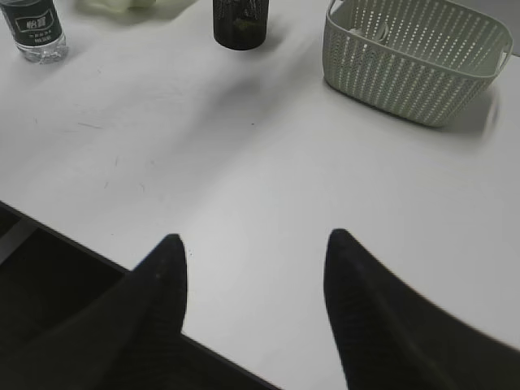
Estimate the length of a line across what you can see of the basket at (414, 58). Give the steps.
Physical size ≈ 18.7 cm
Edges: (326, 24), (491, 82)
Apparent size = sqrt((491 - 326)^2 + (82 - 24)^2) = 175 px
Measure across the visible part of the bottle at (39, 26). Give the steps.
Physical size ≈ 5.6 cm
Edges: (13, 36), (59, 20)
Apparent size = sqrt((59 - 13)^2 + (36 - 20)^2) = 49 px
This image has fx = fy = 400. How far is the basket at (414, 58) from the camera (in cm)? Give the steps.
Distance = focal length * physical size / apparent size = 400 * 18.7 / 175 = 42.7 cm
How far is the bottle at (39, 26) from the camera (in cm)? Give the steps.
Distance = focal length * physical size / apparent size = 400 * 5.6 / 49 = 45.7 cm
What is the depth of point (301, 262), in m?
0.37
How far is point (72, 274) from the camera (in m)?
1.14
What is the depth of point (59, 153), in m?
0.43
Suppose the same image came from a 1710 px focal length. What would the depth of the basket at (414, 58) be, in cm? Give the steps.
Distance = focal length * physical size / apparent size = 1710 * 18.7 / 175 = 182.7 cm
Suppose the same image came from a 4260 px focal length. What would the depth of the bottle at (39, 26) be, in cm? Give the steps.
Distance = focal length * physical size / apparent size = 4260 * 5.6 / 49 = 486.9 cm
